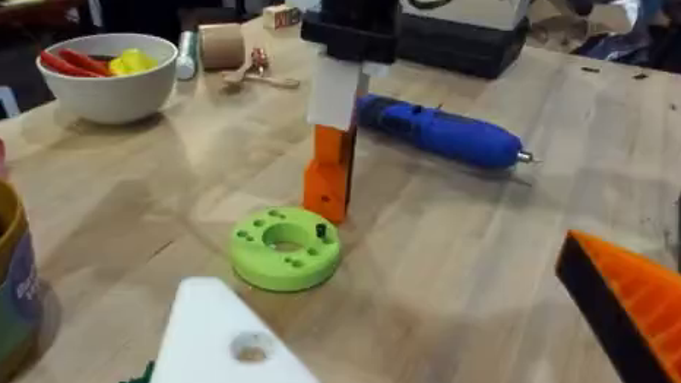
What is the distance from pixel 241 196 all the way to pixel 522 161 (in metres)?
0.293

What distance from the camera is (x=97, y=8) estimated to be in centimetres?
253.1

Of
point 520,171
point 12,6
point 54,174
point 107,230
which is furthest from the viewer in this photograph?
point 12,6

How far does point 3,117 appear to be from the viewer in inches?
50.57

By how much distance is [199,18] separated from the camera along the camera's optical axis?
2229 mm

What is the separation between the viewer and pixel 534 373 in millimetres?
352

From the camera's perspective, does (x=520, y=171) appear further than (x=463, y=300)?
Yes

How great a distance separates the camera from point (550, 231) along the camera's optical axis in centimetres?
48.7

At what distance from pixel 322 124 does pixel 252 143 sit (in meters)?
0.195

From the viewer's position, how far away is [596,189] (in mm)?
553

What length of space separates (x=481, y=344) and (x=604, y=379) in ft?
0.260

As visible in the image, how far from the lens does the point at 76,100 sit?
0.558m

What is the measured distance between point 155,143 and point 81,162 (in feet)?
0.259

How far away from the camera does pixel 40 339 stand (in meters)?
0.346

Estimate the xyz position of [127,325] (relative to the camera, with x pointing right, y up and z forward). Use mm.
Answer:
(-148, -93, 361)

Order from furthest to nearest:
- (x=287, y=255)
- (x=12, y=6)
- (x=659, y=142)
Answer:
(x=12, y=6) > (x=659, y=142) > (x=287, y=255)

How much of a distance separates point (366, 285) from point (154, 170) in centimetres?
25.9

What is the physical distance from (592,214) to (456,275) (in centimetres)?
17.5

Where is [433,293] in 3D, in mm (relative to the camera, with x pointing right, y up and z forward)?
(71, -78, 409)

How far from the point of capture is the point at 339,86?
38.9cm

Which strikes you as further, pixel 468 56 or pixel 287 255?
pixel 468 56

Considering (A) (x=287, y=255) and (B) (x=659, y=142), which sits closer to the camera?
(A) (x=287, y=255)

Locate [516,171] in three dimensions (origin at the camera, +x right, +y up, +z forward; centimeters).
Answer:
(18.5, 2.0, 57.2)
